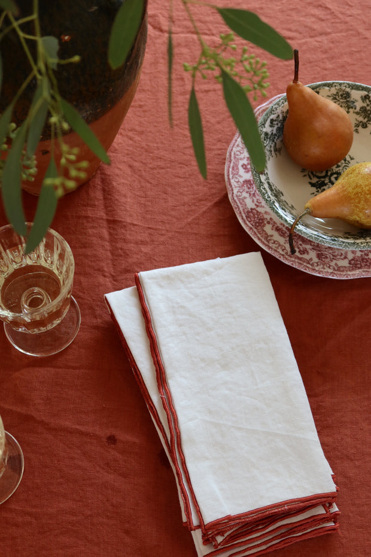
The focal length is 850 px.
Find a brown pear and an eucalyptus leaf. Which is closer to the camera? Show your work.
Brown pear: pixel (315, 127), depth: about 78.9 cm
Eucalyptus leaf: pixel (244, 119), depth: about 56.7 cm
Comparison: 56.7 < 78.9
Closer to the camera: eucalyptus leaf
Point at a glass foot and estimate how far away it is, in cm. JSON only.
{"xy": [48, 336], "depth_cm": 77.8}
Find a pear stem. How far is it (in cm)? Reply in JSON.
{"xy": [292, 230], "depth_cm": 77.0}
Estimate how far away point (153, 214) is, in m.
0.825
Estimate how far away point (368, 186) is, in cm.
76.3
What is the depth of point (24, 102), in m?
0.637
